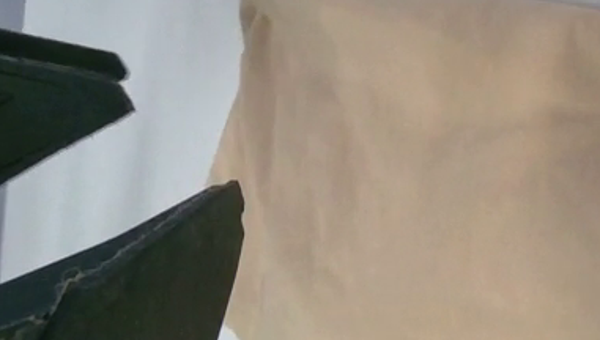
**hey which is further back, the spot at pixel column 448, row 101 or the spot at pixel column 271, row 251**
The spot at pixel column 271, row 251

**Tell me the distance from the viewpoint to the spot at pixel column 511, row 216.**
25.3 cm

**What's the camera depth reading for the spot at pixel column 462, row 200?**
27.2 cm

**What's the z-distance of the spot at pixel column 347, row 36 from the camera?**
31.4 cm

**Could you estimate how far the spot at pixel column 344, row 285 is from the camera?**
31.9 cm

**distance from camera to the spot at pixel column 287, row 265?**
34.4 cm

